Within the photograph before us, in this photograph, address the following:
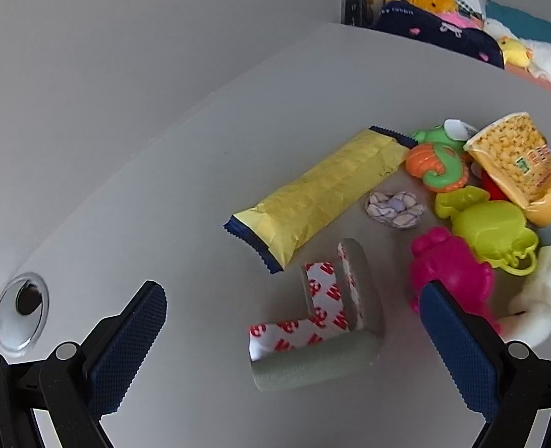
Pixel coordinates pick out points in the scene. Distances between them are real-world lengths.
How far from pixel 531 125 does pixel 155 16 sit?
0.326 m

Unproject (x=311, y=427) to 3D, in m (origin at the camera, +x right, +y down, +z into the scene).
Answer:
(0.015, 0.094, 0.120)

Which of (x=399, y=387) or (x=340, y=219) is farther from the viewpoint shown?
(x=340, y=219)

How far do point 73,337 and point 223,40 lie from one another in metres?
0.301

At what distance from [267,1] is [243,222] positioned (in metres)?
0.294

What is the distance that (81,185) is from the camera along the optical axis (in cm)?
21.6

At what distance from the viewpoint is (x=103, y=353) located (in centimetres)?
7.0

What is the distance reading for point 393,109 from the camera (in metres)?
0.270

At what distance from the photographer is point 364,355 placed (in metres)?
0.117

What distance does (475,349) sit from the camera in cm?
6.5

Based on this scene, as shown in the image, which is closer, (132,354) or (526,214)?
(132,354)

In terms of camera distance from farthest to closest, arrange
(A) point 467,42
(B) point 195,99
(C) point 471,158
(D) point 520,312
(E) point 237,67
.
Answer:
(A) point 467,42, (E) point 237,67, (B) point 195,99, (C) point 471,158, (D) point 520,312

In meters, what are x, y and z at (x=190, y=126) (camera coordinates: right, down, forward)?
(-0.080, -0.089, 0.272)

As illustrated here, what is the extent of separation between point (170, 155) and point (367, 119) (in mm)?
176

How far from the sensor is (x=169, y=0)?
0.204 metres

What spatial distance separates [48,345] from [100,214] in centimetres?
10.6

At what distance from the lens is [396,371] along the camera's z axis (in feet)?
0.434

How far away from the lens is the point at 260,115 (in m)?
0.274

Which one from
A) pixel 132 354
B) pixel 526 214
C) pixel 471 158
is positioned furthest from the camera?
pixel 471 158

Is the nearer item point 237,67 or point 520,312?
point 520,312

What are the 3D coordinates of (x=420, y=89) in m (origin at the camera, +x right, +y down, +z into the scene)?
(0.160, -0.150, 0.297)

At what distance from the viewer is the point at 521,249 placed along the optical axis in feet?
0.463
